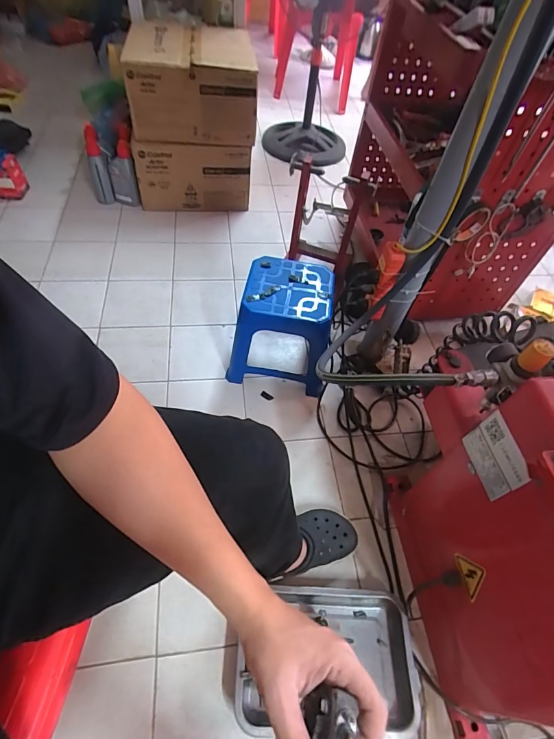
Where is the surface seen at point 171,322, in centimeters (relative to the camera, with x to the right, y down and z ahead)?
(-32.8, -14.5, 119.4)

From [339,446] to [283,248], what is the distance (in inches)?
33.30

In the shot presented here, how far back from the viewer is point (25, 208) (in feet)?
5.092

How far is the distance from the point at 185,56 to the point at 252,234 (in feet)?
1.949

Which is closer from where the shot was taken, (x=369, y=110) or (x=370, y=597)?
(x=370, y=597)

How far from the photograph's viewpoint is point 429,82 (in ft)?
4.221

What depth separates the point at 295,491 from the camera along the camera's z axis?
90.1 centimetres

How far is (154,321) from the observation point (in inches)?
46.99

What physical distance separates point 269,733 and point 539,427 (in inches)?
24.92

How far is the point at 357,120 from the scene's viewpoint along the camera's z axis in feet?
6.371

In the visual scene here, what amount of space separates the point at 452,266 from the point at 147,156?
1109 mm

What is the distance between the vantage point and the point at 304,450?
0.967 meters

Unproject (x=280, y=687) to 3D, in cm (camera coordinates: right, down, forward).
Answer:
(0.2, 22.5, 27.2)

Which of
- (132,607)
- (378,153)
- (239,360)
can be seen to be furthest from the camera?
(378,153)

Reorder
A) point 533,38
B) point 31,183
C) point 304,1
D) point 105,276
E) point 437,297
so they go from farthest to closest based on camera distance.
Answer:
point 304,1 → point 31,183 → point 105,276 → point 437,297 → point 533,38

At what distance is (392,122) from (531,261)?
68.5 centimetres

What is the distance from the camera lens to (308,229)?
1641mm

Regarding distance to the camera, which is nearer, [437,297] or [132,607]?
[132,607]

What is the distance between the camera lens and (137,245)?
4.656 ft

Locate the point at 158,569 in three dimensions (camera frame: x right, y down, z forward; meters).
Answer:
(-0.117, 0.197, 0.380)

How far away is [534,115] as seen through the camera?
0.745 meters

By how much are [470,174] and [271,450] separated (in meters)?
0.627

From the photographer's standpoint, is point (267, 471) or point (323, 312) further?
point (323, 312)
